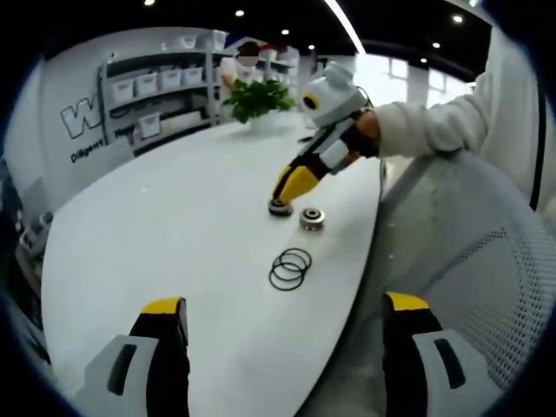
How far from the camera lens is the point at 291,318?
180 millimetres

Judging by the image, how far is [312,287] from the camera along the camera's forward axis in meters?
0.211

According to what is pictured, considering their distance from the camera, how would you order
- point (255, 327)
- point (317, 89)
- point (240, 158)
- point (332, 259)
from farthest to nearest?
point (240, 158)
point (332, 259)
point (317, 89)
point (255, 327)

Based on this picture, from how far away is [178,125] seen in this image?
2.041 meters

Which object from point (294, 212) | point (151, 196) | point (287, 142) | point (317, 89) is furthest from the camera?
point (287, 142)

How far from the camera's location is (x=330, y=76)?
179 mm

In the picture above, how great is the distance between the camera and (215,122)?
2.263m

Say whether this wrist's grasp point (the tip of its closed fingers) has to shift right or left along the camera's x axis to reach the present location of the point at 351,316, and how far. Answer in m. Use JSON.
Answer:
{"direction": "right", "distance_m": 0.078}

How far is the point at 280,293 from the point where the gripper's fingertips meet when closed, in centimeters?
9.8

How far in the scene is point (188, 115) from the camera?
6.965ft

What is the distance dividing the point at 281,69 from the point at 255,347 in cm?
464.1

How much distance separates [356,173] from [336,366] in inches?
18.22

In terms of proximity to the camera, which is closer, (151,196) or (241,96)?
(151,196)

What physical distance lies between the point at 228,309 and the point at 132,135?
241.1 centimetres

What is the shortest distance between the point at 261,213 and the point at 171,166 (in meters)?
0.476

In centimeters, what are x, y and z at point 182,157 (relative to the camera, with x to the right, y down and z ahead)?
(-40.8, -22.9, 65.4)

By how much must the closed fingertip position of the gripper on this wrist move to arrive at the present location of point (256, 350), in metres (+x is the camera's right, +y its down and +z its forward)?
(-0.030, 0.079, 0.033)

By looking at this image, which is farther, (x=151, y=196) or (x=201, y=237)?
(x=151, y=196)

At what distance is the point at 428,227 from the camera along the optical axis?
0.661ft

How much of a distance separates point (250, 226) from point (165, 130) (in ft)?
8.064

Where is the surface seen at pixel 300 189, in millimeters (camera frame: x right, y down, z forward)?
(21, -28, 218)

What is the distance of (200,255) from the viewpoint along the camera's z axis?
0.826 ft

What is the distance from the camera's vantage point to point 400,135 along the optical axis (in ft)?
0.690

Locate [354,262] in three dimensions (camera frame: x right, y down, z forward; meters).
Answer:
(0.101, 0.069, 0.239)

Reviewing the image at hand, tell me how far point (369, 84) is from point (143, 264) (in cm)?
581.1

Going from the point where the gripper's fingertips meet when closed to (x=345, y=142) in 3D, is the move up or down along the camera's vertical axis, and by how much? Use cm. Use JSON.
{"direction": "up", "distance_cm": 14.2}

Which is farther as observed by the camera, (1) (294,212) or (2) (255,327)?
(1) (294,212)
